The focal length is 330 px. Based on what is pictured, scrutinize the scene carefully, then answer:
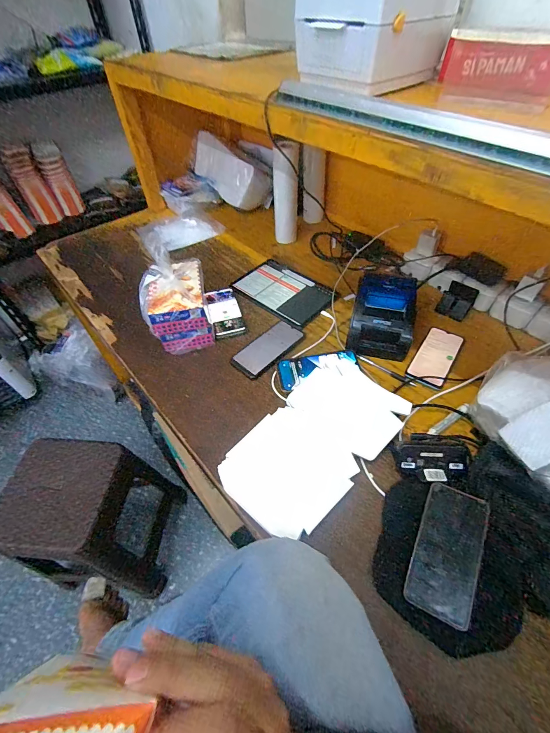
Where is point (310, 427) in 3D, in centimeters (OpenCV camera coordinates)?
(6.4, 11.1, 59.0)

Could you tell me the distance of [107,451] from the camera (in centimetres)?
90.4

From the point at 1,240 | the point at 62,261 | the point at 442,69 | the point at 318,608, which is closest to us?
the point at 318,608

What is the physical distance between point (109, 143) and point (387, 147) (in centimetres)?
166.6

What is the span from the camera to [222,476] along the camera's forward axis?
0.537m

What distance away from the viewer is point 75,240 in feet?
3.320

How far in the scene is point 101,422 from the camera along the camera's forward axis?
151.1 cm

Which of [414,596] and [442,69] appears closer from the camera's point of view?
[414,596]

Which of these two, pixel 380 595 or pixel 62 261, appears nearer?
pixel 380 595

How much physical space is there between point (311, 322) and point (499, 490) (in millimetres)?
469

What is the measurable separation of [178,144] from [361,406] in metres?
1.019

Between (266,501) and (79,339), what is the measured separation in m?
1.178

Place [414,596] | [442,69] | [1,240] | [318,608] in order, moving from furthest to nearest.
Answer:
1. [1,240]
2. [442,69]
3. [414,596]
4. [318,608]

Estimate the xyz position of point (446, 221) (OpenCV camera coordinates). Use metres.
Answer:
(0.413, -0.351, 0.794)

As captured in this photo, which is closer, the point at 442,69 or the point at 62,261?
the point at 442,69

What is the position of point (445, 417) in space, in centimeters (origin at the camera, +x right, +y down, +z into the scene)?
(31.1, 9.3, 59.9)

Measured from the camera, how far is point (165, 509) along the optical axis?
44.66 inches

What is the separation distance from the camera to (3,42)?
126.4 cm

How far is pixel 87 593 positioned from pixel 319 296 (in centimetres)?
83.2

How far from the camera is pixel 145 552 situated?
1.050m

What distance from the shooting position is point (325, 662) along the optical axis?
0.318 metres

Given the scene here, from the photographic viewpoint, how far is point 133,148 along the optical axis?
0.989 m

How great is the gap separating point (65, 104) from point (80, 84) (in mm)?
100
